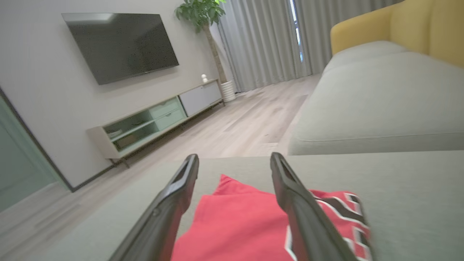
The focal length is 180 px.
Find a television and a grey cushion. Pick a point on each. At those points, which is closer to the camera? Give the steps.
Television: pixel (123, 42), depth: about 204.9 cm
Grey cushion: pixel (406, 183), depth: about 22.1 cm
Depths: 22.1 < 204.9
Closer to the camera: grey cushion
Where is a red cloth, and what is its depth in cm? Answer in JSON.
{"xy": [237, 231], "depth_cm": 18.4}
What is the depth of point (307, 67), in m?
3.209
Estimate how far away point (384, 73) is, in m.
0.711
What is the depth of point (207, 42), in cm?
340.8
